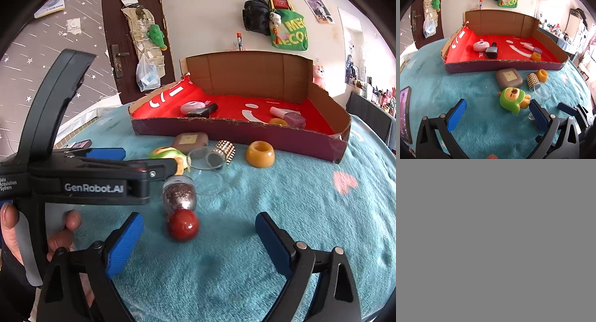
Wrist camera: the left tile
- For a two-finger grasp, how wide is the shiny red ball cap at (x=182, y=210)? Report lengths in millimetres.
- 23 millimetres
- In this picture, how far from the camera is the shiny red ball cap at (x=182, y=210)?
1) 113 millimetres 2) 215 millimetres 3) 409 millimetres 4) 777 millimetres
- 1) 113 millimetres
